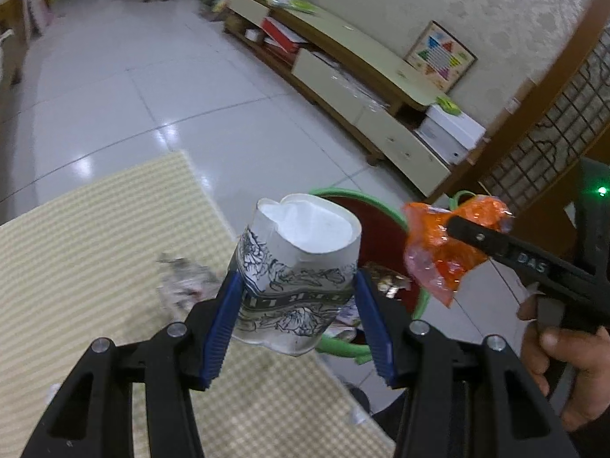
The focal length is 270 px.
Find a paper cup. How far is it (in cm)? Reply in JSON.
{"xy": [296, 275], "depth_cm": 10.8}
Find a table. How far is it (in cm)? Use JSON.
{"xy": [79, 249], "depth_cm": 25.8}
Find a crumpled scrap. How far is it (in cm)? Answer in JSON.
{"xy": [186, 279], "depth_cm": 24.4}
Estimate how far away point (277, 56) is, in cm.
138.0
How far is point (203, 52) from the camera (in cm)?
139.2
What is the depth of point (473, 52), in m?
0.950
